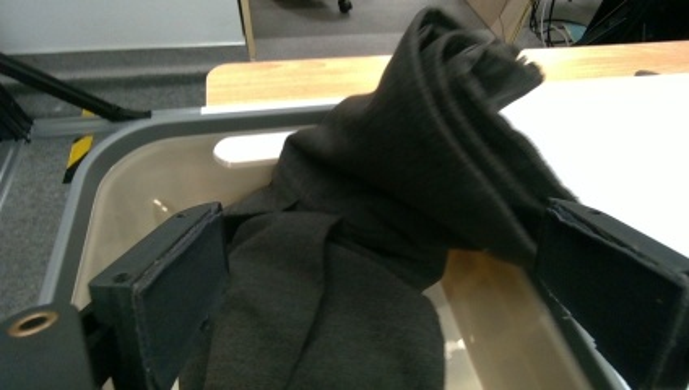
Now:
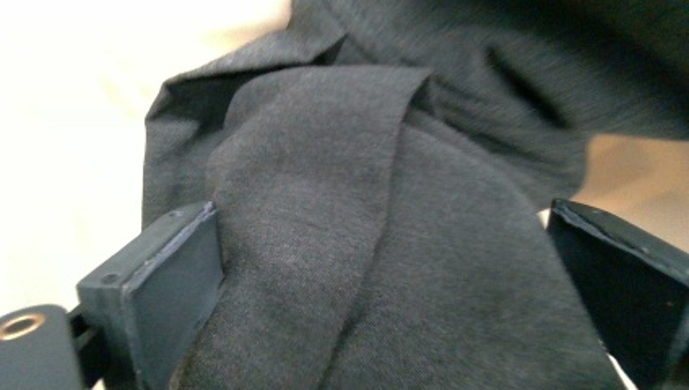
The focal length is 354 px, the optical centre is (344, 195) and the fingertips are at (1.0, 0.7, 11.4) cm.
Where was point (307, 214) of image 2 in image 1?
[284, 287]
